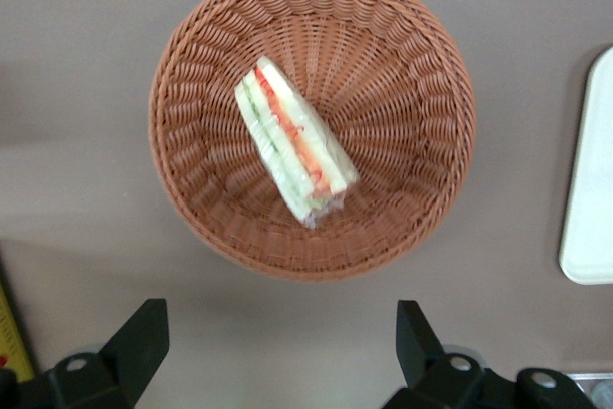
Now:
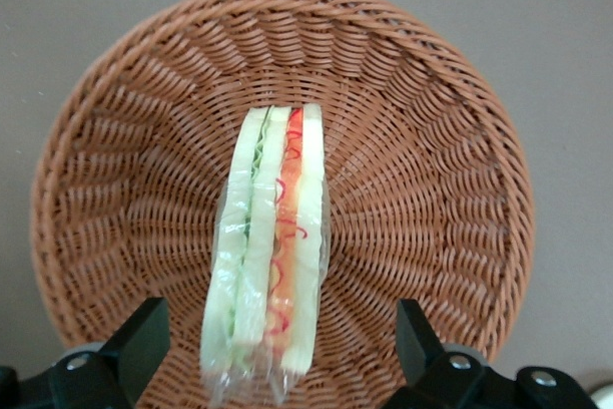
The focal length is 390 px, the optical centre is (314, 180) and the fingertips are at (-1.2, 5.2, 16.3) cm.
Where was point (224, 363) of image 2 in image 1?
[307, 210]
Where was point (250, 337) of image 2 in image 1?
[308, 191]
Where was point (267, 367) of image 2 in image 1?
[327, 200]
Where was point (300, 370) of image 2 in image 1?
[341, 189]
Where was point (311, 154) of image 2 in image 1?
[278, 87]
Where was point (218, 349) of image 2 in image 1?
[300, 206]
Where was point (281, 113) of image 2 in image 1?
[251, 77]
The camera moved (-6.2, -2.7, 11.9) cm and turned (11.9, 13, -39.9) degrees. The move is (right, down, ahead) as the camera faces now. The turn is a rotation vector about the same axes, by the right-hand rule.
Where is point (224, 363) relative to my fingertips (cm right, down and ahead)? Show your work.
Same point in image 1: (307, 210)
Lens distortion: small
Without the rotation = (307, 210) rotated by (-11.9, -13, 39.9) degrees = (174, 246)
Shift in y = 246 - 363 = -117 px
Pixels from centre = 246 - 180 = 66 px
Depth = (focal length × move down - pixels from centre × move ahead) / shift = (390 × (-2.7) - 66 × 11.9) / (-117) = (-1053 - 785.4) / (-117) = -1838.4 / (-117) = 15.7 cm
Right of the camera = (x - centre x) × depth / focal length = (224 - 314) × 15.7 / 390 = -3.6 cm
Down from the camera = (y - centre y) × depth / focal length = (363 - 180) × 15.7 / 390 = 7.4 cm
Offset = (right, down, depth) - fingertips = (-3.6, 7.4, 15.7) - (-1.2, 5.2, 16.3) = (-2.4, 2.2, -0.6) cm
Is that point where the fingertips would close? no
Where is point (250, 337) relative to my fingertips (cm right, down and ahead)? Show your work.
Same point in image 1: (308, 191)
Lens distortion: small
Without the rotation = (308, 191) rotated by (-11.9, -13, 39.9) degrees = (189, 231)
Shift in y = 231 - 337 = -106 px
Pixels from centre = 231 - 180 = 51 px
Depth = (focal length × move down - pixels from centre × move ahead) / shift = (390 × (-2.7) - 51 × 11.9) / (-106) = (-1053 - 606.9) / (-106) = -1659.9 / (-106) = 15.7 cm
Right of the camera = (x - centre x) × depth / focal length = (250 - 314) × 15.7 / 390 = -2.6 cm
Down from the camera = (y - centre y) × depth / focal length = (337 - 180) × 15.7 / 390 = 6.3 cm
Offset = (right, down, depth) - fingertips = (-2.6, 6.3, 15.7) - (-1.2, 5.2, 16.3) = (-1.4, 1.1, -0.6) cm
Is that point where the fingertips would close? yes
